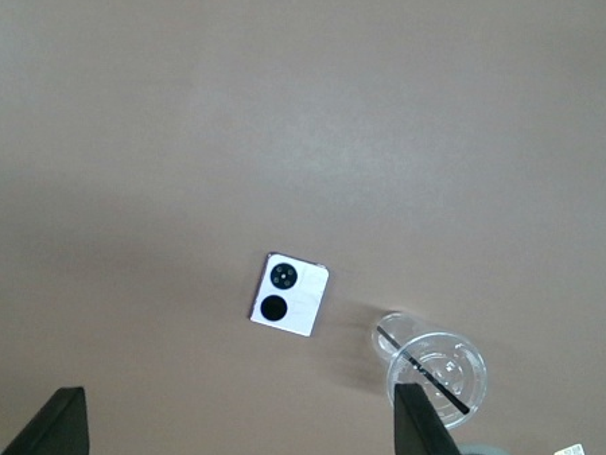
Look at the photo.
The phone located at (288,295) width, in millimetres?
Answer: 77
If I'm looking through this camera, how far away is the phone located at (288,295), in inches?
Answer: 24.3
